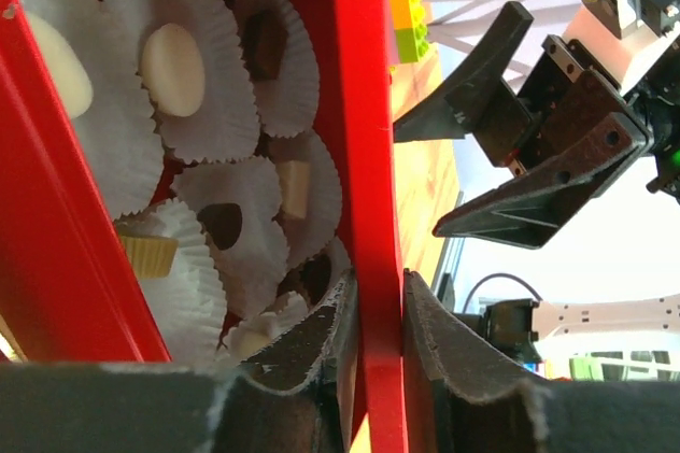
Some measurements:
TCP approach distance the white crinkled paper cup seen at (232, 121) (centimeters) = 11.0
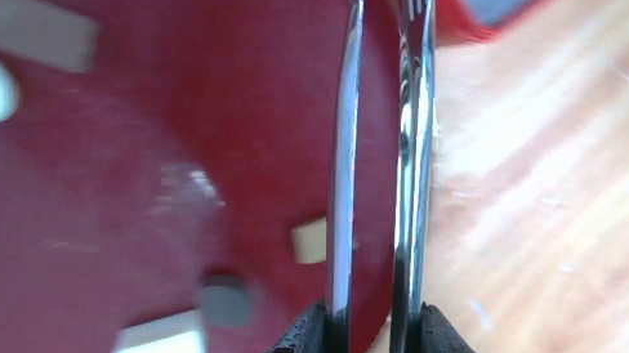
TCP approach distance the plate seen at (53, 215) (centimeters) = 8.4
